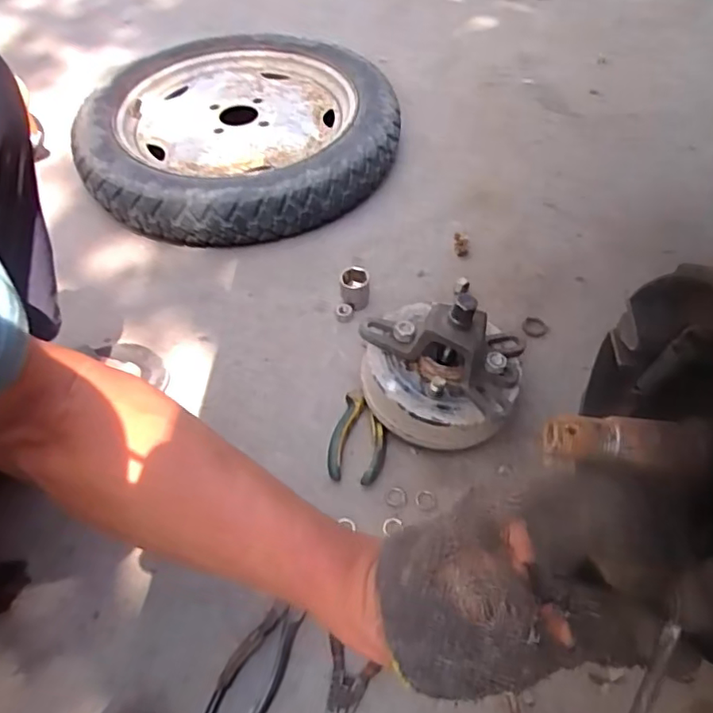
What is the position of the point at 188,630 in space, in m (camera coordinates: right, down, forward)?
(-0.152, 0.247, 0.532)

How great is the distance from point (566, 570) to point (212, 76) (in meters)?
1.037

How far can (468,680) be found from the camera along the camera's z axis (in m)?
0.252

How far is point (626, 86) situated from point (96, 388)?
3.612 feet

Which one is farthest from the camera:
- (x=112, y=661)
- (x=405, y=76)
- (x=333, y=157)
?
(x=405, y=76)

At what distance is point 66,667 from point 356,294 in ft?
1.606

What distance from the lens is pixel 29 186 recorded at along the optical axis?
1.197ft

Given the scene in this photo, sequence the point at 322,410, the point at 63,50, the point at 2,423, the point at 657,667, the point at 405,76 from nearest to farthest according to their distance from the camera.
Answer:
1. the point at 657,667
2. the point at 2,423
3. the point at 322,410
4. the point at 405,76
5. the point at 63,50

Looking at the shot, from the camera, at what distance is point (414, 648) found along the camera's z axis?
259mm

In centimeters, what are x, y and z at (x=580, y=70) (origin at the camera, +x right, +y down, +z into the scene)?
(42.5, -54.3, 111.6)

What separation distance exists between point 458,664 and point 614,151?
3.175 ft

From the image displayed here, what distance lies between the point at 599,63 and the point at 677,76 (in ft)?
0.463

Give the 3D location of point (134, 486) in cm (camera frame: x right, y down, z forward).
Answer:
(-12.5, 7.3, 33.0)

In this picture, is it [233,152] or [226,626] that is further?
[233,152]

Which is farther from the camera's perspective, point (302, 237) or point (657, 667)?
point (302, 237)

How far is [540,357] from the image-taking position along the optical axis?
0.711 m

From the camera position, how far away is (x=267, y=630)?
0.521m

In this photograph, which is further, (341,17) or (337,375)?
(341,17)

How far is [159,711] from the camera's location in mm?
491

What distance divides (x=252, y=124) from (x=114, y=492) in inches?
30.06

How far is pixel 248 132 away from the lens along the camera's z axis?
0.936m

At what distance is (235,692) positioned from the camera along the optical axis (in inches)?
19.54

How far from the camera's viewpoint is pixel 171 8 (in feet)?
4.515
